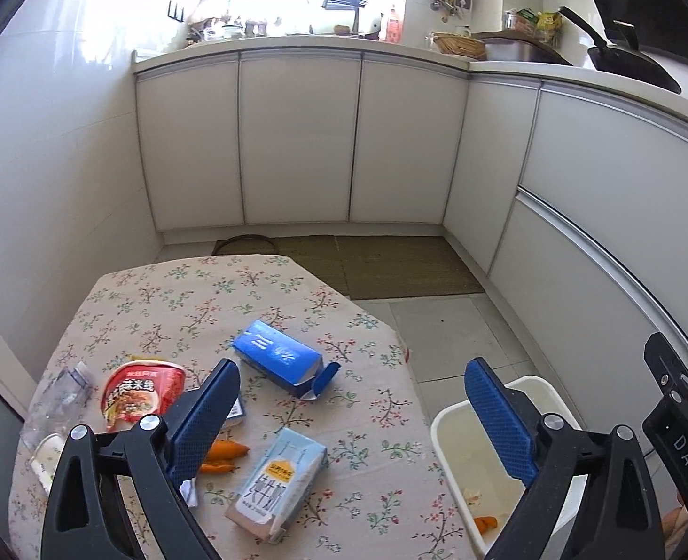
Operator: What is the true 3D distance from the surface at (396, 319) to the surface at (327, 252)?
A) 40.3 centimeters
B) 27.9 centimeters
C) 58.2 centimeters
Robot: A
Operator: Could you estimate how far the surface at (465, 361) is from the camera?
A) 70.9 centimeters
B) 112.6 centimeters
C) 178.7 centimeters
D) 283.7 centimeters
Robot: A
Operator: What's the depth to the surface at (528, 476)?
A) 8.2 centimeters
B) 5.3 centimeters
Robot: B
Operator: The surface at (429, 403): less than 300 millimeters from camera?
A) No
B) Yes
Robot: A
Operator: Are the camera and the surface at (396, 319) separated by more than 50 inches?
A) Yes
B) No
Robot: B
